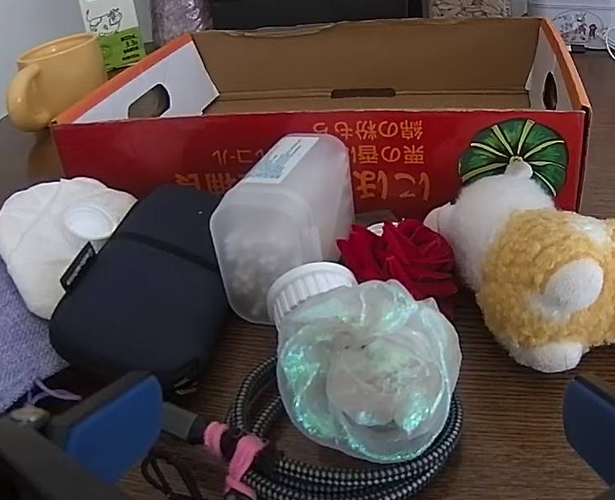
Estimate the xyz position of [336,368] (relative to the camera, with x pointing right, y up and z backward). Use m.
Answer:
(0.009, -0.038, -0.193)

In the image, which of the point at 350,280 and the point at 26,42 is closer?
the point at 350,280

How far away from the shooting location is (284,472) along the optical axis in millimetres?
199

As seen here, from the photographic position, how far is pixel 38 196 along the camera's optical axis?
318 millimetres

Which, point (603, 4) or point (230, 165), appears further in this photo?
point (603, 4)

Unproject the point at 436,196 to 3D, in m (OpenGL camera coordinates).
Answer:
(0.071, 0.029, -0.336)

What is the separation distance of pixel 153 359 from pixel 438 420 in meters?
0.117

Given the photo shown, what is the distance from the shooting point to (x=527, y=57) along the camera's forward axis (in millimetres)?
489

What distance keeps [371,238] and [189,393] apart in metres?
0.105

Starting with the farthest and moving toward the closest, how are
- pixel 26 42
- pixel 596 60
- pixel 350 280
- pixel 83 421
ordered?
pixel 26 42, pixel 596 60, pixel 350 280, pixel 83 421

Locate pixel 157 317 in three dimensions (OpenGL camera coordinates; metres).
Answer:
(-0.065, -0.029, -0.261)

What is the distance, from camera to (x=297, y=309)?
0.661 feet

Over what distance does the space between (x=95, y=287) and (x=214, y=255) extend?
0.062m

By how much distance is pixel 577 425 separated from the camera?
0.116 meters

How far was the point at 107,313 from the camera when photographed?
255 mm

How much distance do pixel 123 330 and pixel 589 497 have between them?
0.192 m

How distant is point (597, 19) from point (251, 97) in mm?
391

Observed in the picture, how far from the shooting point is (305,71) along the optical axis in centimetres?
55.0

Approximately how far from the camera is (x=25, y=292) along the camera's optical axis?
276 mm

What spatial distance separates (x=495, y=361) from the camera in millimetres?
252

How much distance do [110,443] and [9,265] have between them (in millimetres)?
207

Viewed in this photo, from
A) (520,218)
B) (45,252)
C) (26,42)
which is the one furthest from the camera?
(26,42)

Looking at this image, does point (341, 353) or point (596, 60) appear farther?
point (596, 60)
